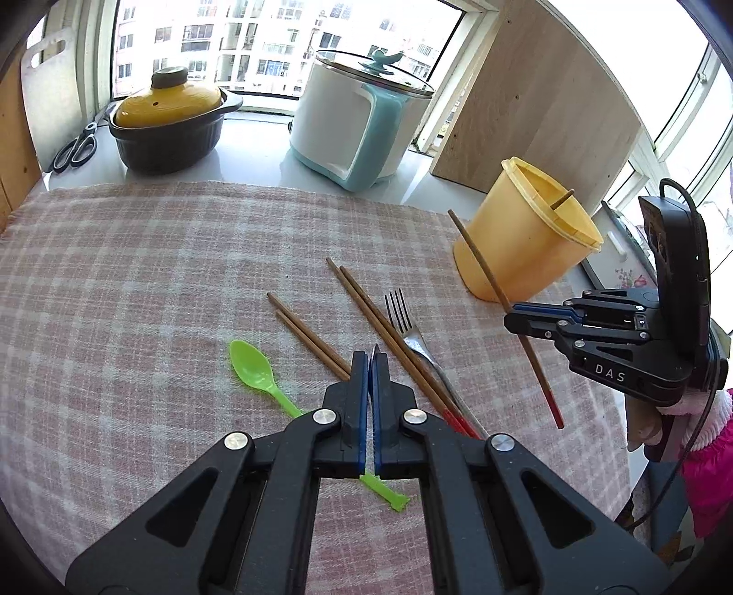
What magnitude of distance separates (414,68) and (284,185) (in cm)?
35.8

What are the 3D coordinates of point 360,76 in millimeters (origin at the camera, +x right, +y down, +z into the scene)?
(-8, -224, 235)

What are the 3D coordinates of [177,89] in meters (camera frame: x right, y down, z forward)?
(-0.218, -0.229, 0.206)

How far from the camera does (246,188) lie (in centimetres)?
28.6

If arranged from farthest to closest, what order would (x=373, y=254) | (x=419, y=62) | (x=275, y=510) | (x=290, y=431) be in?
(x=419, y=62) → (x=373, y=254) → (x=290, y=431) → (x=275, y=510)

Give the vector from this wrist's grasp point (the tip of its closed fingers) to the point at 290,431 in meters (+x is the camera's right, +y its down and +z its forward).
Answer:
(-0.022, 0.006, -0.060)

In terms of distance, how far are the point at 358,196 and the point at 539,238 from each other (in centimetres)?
22.2

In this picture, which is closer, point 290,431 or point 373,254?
point 290,431

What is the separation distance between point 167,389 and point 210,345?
0.05 m

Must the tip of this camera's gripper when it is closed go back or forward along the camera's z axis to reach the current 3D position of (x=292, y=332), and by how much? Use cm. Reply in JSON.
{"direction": "forward", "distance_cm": 8.5}

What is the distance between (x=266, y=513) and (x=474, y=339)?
27.0cm

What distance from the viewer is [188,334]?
0.595ft

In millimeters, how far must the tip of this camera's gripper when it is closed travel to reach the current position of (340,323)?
108

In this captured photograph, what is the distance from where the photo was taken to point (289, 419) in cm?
17.7

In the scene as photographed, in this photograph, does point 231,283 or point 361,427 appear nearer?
point 361,427

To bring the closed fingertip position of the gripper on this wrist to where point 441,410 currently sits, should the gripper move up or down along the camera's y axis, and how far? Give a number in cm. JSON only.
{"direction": "down", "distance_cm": 6.7}

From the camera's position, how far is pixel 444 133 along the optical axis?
45.5 centimetres

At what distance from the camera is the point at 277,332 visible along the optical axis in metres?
0.21

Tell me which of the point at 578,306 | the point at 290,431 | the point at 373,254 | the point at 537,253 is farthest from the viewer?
the point at 373,254

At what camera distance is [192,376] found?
16.7cm

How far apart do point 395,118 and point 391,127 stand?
1.1 cm

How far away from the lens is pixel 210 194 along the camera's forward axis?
0.862 feet

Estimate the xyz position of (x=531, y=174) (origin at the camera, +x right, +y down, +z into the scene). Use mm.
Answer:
(198, -139, 279)

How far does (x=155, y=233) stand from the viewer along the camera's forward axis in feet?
0.70

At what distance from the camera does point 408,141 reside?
33.9cm

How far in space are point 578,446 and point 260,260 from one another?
1.403ft

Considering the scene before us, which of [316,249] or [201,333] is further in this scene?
[316,249]
